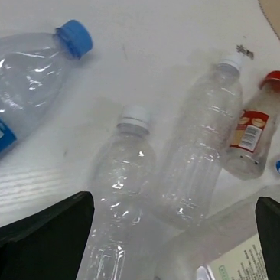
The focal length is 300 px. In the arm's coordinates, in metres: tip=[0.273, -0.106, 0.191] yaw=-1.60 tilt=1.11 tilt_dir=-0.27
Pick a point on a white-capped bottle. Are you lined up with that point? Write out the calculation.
White-capped bottle: pixel (113, 218)
Going straight down, the gripper lands at: (103, 209)
Gap right in the picture ≈ 0.010 m
Gap up in the picture ≈ -0.009 m
Picture right, in the arm's axes = (cos(yaw), sin(yaw)) = (cos(-1.60), sin(-1.60)) = (-0.029, -1.000)
Picture up, in the arm's axes = (-sin(yaw), cos(yaw)) = (1.000, -0.029)
Move = gap right * picture right + gap up * picture up = 0.010 * (-0.029, -1.000) + (-0.009) * (1.000, -0.029) = (-0.009, -0.010) m
Goal = tip + move = (0.273, -0.106) + (-0.009, -0.010) = (0.264, -0.116) m
Length of the move = sqrt((-0.009)^2 + (-0.010)^2) = 0.013 m
Lined up (within 0.02 m)? 0.013 < 0.02, so yes
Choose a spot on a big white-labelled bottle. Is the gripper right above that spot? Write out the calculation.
Big white-labelled bottle: pixel (239, 264)
Going straight down, the gripper lands at: (103, 209)
Gap right in the picture ≈ 0.113 m
Gap up in the picture ≈ -0.050 m
Picture right, in the arm's axes = (cos(yaw), sin(yaw)) = (cos(-1.60), sin(-1.60)) = (-0.029, -1.000)
Picture up, in the arm's axes = (-sin(yaw), cos(yaw)) = (1.000, -0.029)
Move = gap right * picture right + gap up * picture up = 0.113 * (-0.029, -1.000) + (-0.050) * (1.000, -0.029) = (-0.053, -0.112) m
Goal = tip + move = (0.273, -0.106) + (-0.053, -0.112) = (0.220, -0.218) m
Length of the move = sqrt((-0.053)^2 + (-0.112)^2) = 0.124 m
Lined up (within 0.02 m)? 0.124 >= 0.02, so no
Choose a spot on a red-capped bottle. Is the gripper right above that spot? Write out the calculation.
Red-capped bottle: pixel (254, 130)
Going straight down, the gripper lands at: (103, 209)
Gap right in the picture ≈ 0.155 m
Gap up in the picture ≈ 0.094 m
Picture right, in the arm's axes = (cos(yaw), sin(yaw)) = (cos(-1.60), sin(-1.60)) = (-0.029, -1.000)
Picture up, in the arm's axes = (-sin(yaw), cos(yaw)) = (1.000, -0.029)
Move = gap right * picture right + gap up * picture up = 0.155 * (-0.029, -1.000) + 0.094 * (1.000, -0.029) = (0.090, -0.158) m
Goal = tip + move = (0.273, -0.106) + (0.090, -0.158) = (0.363, -0.264) m
Length of the move = sqrt(0.090^2 + (-0.158)^2) = 0.182 m
Lined up (within 0.02 m)? 0.182 >= 0.02, so no
